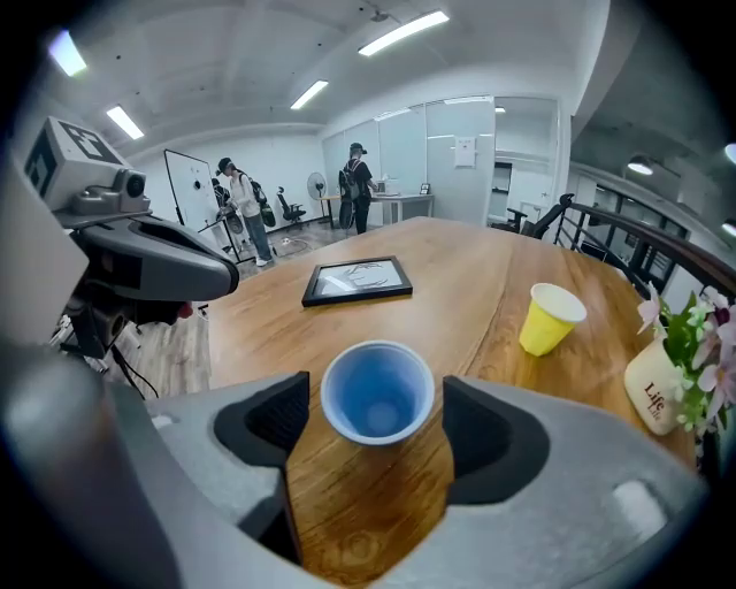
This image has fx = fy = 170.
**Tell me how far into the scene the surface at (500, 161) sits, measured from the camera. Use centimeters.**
326.4 centimeters

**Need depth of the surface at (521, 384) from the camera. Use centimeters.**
15.1 centimeters

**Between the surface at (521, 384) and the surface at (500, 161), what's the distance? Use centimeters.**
568.5 centimeters

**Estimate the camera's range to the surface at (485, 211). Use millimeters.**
2350 millimeters

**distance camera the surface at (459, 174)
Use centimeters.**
234.8 centimeters

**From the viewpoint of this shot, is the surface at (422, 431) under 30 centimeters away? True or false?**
true

